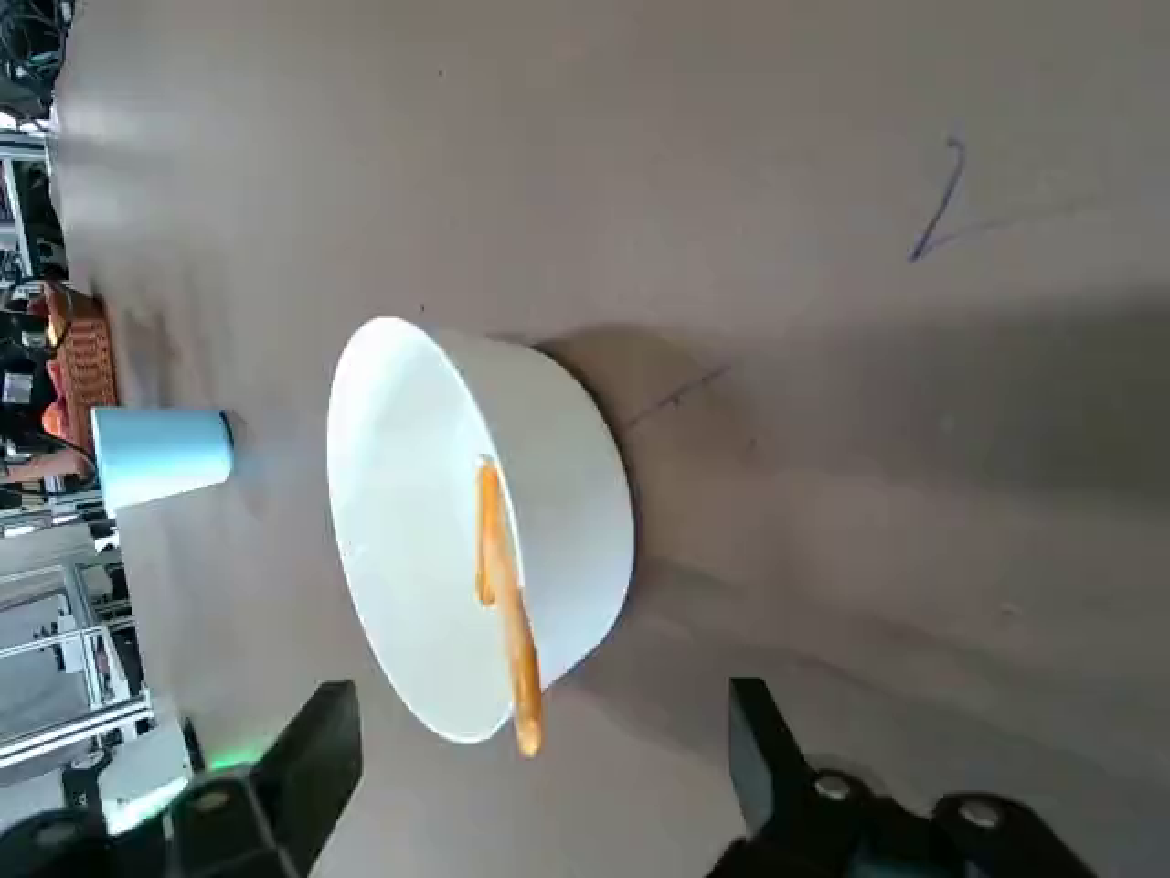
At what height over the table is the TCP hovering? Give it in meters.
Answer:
0.045 metres
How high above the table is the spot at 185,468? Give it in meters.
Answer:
0.036 metres
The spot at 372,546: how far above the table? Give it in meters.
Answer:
0.038 metres
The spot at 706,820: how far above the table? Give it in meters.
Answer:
0.000 metres
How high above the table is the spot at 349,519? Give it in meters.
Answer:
0.043 metres
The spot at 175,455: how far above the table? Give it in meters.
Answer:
0.041 metres
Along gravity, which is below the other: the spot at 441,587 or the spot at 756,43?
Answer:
the spot at 756,43
